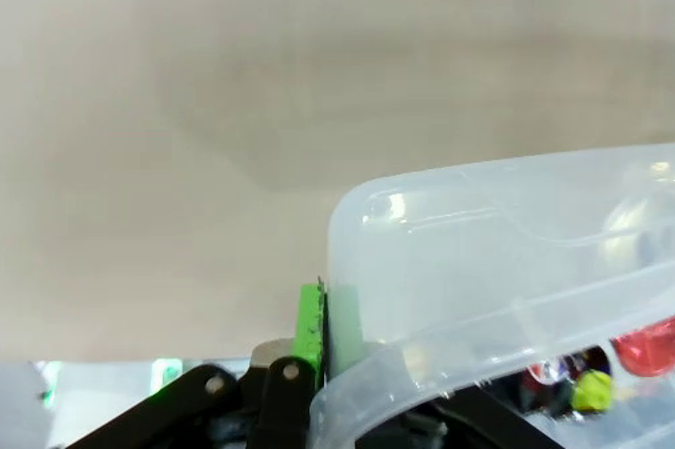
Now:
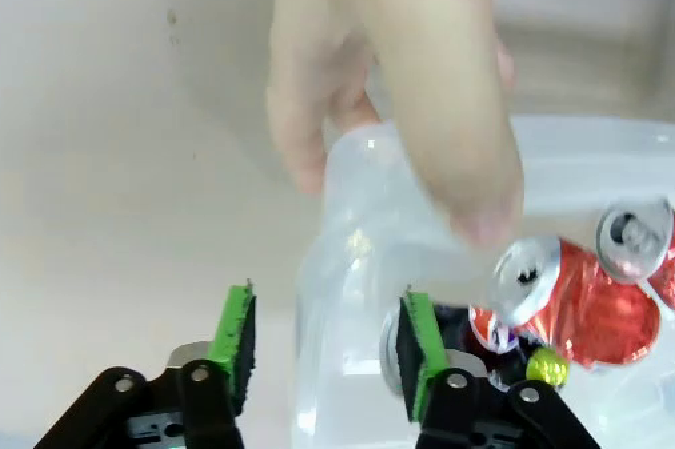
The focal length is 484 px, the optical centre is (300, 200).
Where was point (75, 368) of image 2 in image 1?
[16, 252]
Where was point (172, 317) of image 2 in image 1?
[117, 160]
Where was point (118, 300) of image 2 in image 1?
[51, 144]
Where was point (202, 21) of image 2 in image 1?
out of view
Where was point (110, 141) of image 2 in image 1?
out of view
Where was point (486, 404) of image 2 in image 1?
on the gripper
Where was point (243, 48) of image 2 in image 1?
out of view
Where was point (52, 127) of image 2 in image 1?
out of view
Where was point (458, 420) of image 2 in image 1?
on the gripper
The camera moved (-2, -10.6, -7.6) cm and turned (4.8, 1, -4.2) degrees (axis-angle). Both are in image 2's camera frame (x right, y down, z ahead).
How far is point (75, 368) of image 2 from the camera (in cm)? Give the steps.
Same point in image 1: (16, 252)
Lens distortion: too large to triangulate
Estimated depth ≈ 40.2 cm
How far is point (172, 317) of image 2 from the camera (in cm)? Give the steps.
Same point in image 1: (117, 160)
Lens distortion: too large to triangulate
Estimated depth ≈ 37.8 cm
